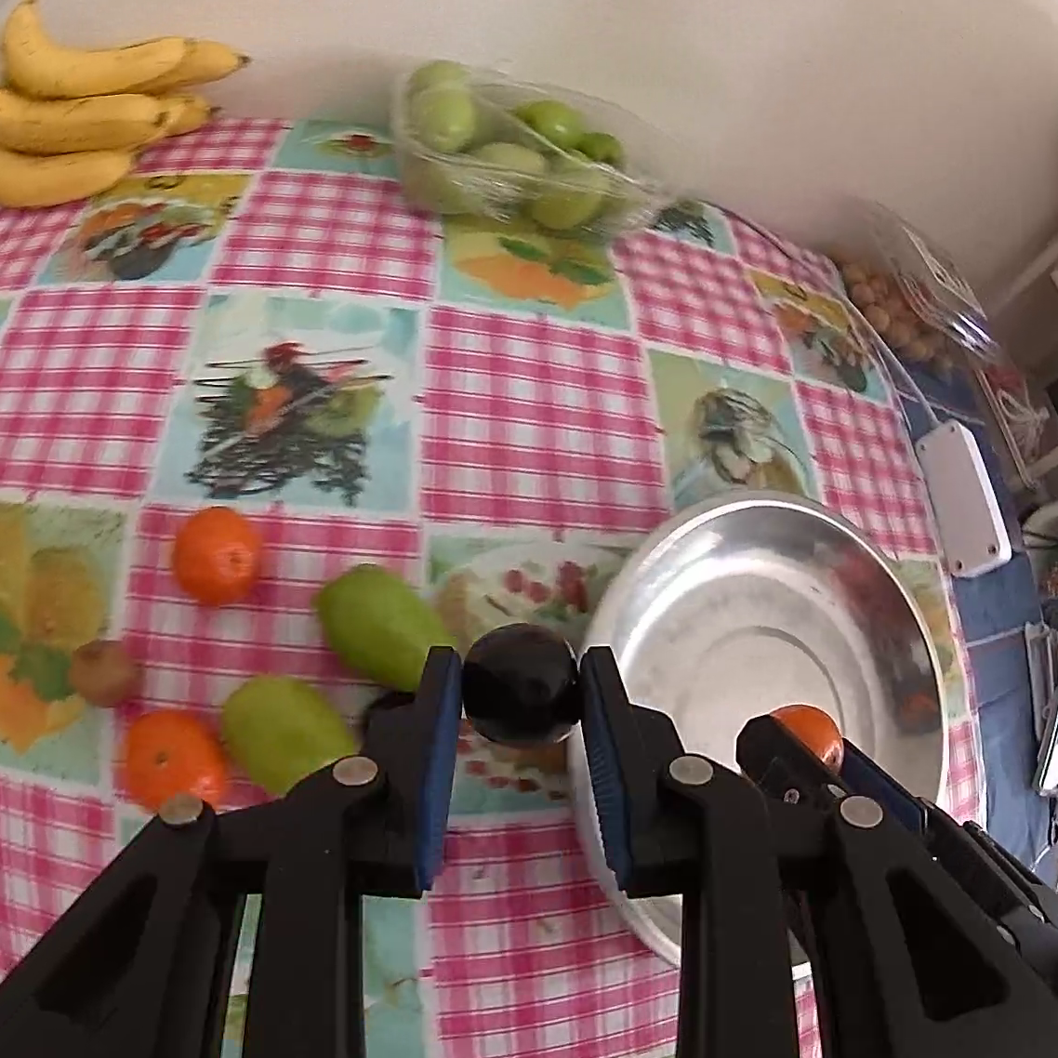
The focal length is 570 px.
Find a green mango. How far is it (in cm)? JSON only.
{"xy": [379, 628], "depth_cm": 18.6}
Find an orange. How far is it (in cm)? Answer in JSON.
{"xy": [215, 556], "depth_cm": 18.1}
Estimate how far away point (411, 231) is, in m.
0.31
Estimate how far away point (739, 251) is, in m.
0.41
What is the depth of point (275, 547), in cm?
21.7
